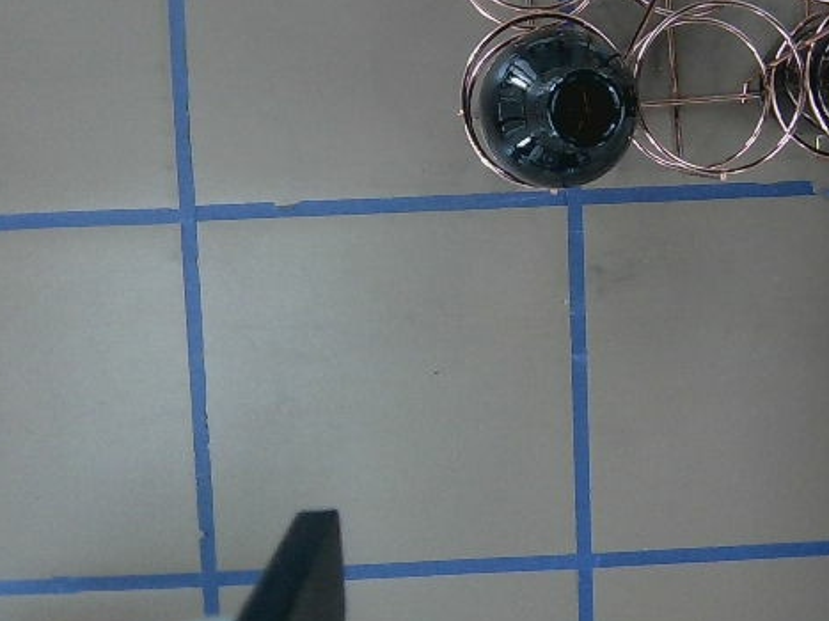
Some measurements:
The along-axis distance from the fingertips to the bottle at column 560, row 91 works out to 4 inches.
Per the wrist feed, pointing the jaws at the bottle at column 560, row 91 needs a move up.
